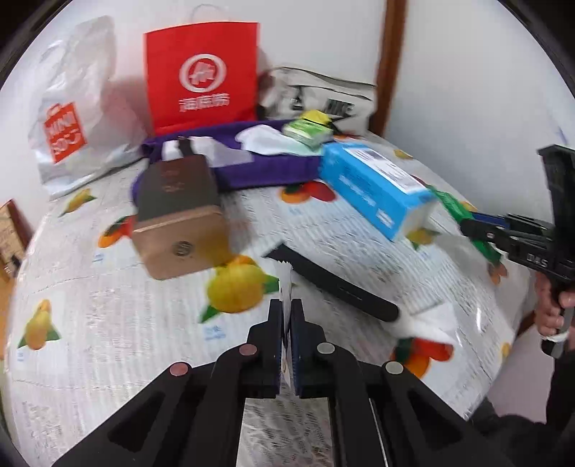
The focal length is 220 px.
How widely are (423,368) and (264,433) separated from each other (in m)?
0.139

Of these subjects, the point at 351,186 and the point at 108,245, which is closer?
the point at 108,245

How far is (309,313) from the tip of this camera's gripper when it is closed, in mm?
54

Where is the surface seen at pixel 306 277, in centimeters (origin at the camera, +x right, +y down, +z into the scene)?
(2.0, 2.6, 20.1)

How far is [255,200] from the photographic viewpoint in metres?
0.276

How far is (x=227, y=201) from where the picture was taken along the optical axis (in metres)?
0.270

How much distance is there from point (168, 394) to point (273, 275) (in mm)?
156

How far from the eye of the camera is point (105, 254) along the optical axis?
0.192 m

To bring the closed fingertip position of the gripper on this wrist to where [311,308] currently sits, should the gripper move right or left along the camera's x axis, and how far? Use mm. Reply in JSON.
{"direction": "right", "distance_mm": 23}

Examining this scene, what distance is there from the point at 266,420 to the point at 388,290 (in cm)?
16.0

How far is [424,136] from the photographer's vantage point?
21.64 inches

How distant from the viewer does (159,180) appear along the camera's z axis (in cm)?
18.5

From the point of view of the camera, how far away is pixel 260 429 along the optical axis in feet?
0.366

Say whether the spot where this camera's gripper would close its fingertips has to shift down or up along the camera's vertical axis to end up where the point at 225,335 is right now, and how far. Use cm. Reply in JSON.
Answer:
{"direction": "down", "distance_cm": 3.1}

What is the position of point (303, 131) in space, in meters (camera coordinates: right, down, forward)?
(0.034, -0.209, 0.348)

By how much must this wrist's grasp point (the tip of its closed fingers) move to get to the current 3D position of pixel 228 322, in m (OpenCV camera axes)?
(-0.044, 0.023, 0.034)

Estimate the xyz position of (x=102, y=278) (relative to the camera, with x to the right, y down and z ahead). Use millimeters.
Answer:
(-191, 30, 172)

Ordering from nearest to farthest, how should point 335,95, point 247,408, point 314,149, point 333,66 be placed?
point 247,408 → point 314,149 → point 335,95 → point 333,66

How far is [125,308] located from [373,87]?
0.744 m

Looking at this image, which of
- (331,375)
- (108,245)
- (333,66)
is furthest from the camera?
(333,66)

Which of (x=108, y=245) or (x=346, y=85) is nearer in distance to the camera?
(x=108, y=245)

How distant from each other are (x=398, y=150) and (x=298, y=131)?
1.133 feet

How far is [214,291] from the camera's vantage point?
18.3 centimetres

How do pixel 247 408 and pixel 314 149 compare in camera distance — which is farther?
pixel 314 149

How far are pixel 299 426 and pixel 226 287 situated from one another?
5.08 inches

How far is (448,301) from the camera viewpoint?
191 mm

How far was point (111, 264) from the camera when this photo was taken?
18.5 cm
